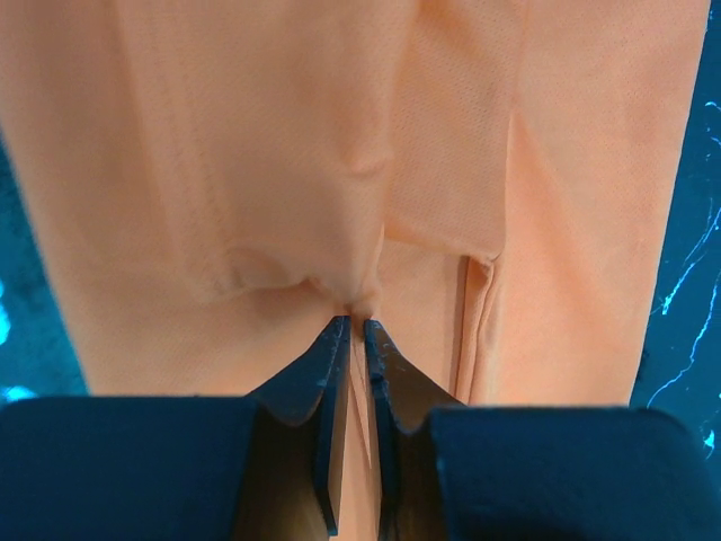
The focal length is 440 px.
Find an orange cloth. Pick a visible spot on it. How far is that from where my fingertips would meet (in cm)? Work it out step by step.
Where the fingertips would meet: at (356, 331), depth ≈ 14.9 cm
Orange cloth: at (246, 171), depth ≈ 13.1 cm
Forward = object depth - fingertip depth = 13.1 - 14.9 = -1.8 cm
Right of the fingertips ≈ -3.3 cm
Down from the fingertips ≈ -5.0 cm
Straight-line distance = sqrt(forward^2 + right^2 + down^2) = sqrt((-1.8)^2 + (-3.3)^2 + (-5.0)^2) = 6.3 cm
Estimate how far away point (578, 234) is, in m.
0.173
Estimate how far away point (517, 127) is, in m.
0.153
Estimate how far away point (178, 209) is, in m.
0.132
